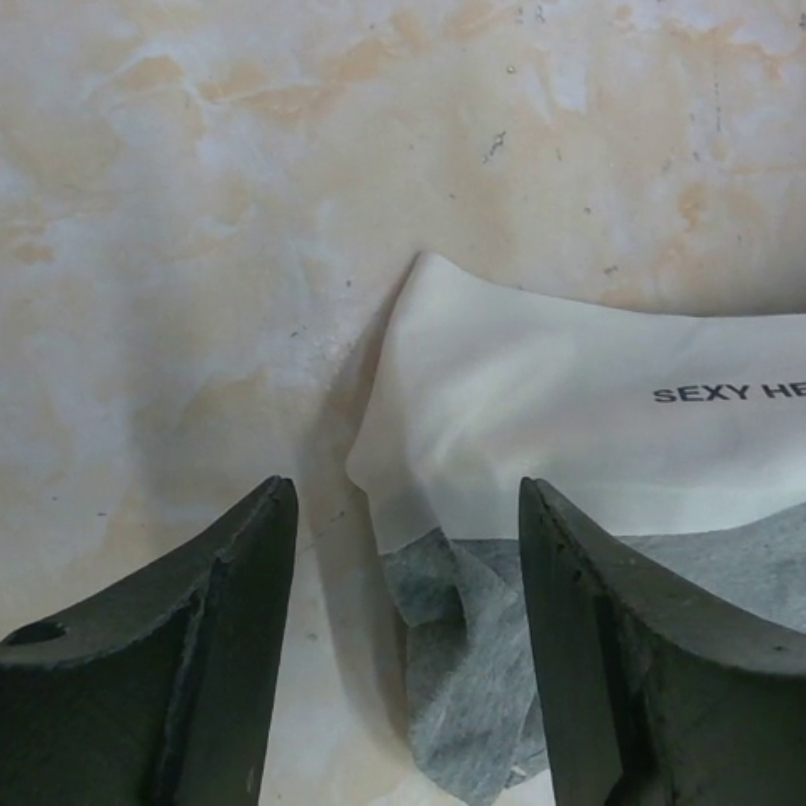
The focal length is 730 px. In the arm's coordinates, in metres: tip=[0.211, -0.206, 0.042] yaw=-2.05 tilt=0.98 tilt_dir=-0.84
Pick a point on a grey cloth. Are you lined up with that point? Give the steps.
Grey cloth: pixel (449, 659)
Spot straight below the gripper: (359, 487)
Offset right in the picture ~ 0.017 m
Offset up in the picture ~ -0.040 m
Picture right, in the arm's axes = (cos(yaw), sin(yaw)) = (cos(-2.05), sin(-2.05)) = (-0.461, -0.887)
Picture up, in the arm's axes = (-sin(yaw), cos(yaw)) = (0.887, -0.461)
Move = offset right * picture right + offset up * picture up = 0.017 * (-0.461, -0.887) + (-0.040) * (0.887, -0.461) = (-0.043, 0.003) m
New position = tip + move = (0.211, -0.206) + (-0.043, 0.003) = (0.168, -0.203) m
Distance to move = sqrt((-0.043)**2 + 0.003**2) = 0.043 m
Lined up (within 0.02 m)? 0.043 >= 0.02, so no
